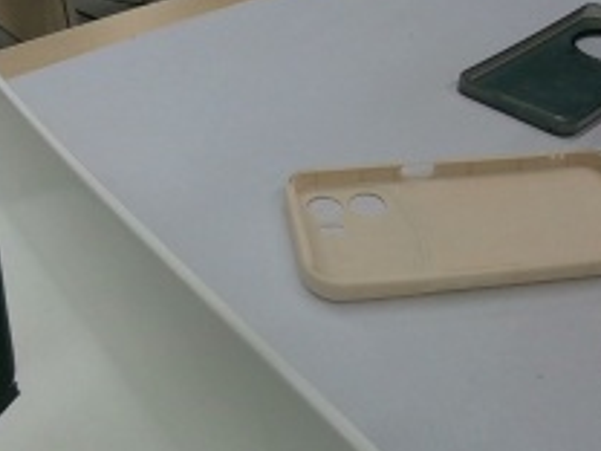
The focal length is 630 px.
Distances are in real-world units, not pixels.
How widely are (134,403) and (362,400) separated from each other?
0.079 meters

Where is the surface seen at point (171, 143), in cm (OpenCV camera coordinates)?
(-7.2, -4.6, 34.7)

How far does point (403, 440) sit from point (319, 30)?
34.2cm

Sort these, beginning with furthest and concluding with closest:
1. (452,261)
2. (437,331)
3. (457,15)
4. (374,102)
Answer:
(457,15) → (374,102) → (452,261) → (437,331)

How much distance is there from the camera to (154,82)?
0.403 meters

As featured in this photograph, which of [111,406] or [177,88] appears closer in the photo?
[111,406]

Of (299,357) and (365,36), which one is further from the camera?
(365,36)

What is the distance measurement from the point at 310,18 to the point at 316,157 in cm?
19.3

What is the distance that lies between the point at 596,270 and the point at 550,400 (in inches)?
2.92

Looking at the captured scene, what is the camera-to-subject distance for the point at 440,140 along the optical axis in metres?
0.359

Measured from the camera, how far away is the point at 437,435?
0.214 m

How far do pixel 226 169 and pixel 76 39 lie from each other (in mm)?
259

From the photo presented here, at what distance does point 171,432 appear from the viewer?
199 millimetres

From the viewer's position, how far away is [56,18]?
1.713 m

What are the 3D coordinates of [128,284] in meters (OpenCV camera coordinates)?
(-0.047, 0.016, 0.171)

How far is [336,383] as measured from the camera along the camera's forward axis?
228 millimetres

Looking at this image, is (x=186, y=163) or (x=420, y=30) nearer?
(x=186, y=163)

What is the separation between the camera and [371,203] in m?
0.310

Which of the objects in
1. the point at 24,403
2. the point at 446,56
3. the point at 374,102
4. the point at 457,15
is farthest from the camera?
the point at 457,15

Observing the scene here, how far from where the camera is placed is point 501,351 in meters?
0.243

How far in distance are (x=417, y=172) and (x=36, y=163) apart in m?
0.196

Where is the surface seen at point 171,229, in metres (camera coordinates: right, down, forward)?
(-0.060, 0.002, 0.290)

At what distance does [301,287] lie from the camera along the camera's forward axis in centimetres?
26.5
